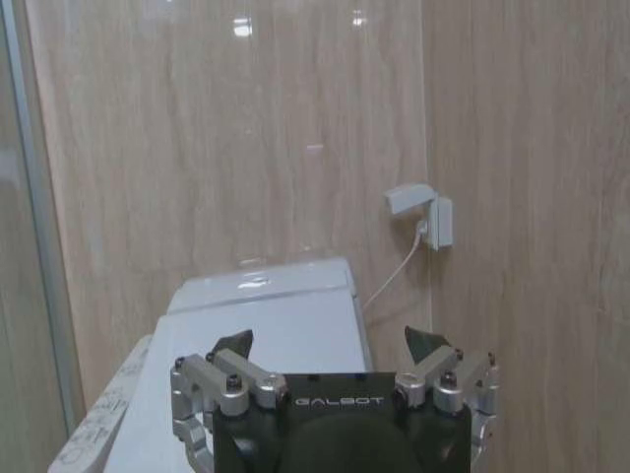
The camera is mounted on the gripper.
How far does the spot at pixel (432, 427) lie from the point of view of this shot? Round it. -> 12 centimetres
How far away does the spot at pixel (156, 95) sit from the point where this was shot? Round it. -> 90 centimetres
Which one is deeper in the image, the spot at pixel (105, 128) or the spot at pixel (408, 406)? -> the spot at pixel (105, 128)
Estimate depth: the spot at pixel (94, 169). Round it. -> 91 centimetres
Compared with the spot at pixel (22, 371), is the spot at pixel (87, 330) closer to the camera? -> no
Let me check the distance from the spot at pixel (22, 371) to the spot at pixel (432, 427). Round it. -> 107 centimetres
